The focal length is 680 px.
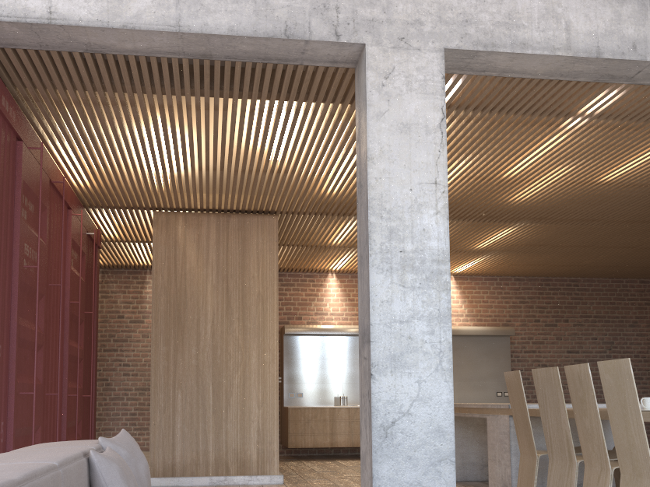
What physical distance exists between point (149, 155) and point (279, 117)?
1.59 metres

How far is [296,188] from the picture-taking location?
772cm

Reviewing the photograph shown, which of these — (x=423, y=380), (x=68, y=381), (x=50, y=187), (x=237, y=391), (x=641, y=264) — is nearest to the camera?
(x=423, y=380)

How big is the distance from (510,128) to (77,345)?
16.1 feet

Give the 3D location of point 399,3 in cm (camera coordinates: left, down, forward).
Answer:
(-48, -155, 474)

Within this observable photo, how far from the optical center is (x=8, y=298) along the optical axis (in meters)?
4.91

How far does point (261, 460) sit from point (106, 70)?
4.67 meters

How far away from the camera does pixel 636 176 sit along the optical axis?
7.39 meters

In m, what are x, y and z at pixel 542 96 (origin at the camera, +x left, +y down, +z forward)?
(-1.66, -1.11, 5.52)

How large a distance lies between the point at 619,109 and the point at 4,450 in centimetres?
541

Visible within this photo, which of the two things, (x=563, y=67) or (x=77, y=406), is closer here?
(x=563, y=67)

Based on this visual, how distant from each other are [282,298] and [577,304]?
5.61 m

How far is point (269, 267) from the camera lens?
26.8 feet

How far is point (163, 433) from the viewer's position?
7.53 m

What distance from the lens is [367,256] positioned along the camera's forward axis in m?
4.37

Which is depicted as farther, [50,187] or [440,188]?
[50,187]

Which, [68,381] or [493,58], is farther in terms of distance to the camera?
[68,381]

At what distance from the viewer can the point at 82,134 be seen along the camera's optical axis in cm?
598

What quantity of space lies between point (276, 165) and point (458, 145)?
205 cm

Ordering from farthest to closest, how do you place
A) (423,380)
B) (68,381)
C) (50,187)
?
1. (68,381)
2. (50,187)
3. (423,380)

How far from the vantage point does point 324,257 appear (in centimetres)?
1111

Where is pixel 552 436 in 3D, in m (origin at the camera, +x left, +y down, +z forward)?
(-1.65, 1.40, 4.89)

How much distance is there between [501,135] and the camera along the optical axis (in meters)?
6.23
